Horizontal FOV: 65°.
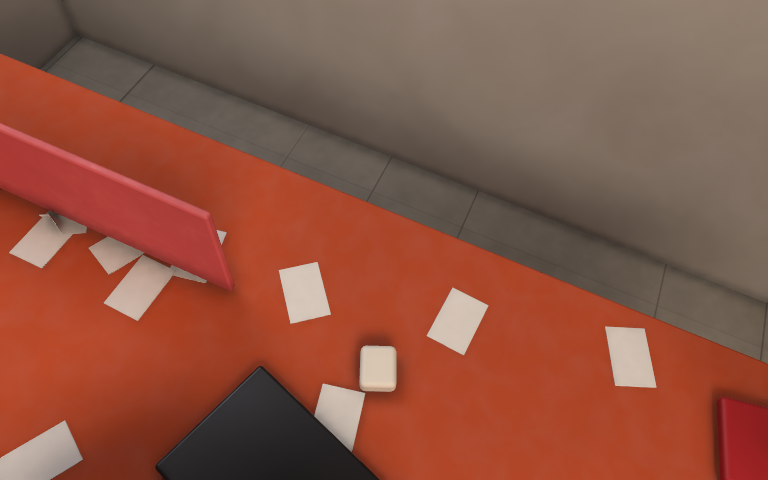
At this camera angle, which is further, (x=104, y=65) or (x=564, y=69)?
(x=104, y=65)

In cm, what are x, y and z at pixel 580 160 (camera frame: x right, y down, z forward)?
(52.9, -21.4, 162.1)

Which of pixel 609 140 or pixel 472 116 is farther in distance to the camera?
pixel 472 116

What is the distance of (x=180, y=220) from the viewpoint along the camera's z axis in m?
0.751

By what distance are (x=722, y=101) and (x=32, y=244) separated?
136.3 cm

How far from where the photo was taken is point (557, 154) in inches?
64.52

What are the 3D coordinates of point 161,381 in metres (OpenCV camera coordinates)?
(-0.301, 0.191, 0.814)

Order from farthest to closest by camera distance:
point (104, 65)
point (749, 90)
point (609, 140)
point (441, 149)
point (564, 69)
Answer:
point (104, 65) > point (441, 149) > point (609, 140) > point (564, 69) > point (749, 90)

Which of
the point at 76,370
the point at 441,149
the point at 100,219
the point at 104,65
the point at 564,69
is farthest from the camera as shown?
the point at 104,65

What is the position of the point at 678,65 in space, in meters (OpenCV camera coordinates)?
(0.629, -0.373, 1.288)

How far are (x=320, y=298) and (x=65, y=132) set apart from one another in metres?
0.535

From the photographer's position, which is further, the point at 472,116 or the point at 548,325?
the point at 472,116

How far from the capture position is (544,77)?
1456 millimetres

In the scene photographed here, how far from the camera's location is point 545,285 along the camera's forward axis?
0.927 meters

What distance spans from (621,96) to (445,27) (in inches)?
17.59

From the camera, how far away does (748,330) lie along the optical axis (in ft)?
5.622

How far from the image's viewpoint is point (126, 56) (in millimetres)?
2104

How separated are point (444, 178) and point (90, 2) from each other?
1285mm

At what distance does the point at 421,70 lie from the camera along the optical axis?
5.254 ft

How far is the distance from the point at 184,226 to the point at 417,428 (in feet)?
1.320

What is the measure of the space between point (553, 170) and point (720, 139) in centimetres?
42.8

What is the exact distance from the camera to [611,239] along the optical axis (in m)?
1.825

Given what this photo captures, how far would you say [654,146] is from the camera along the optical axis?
1483mm
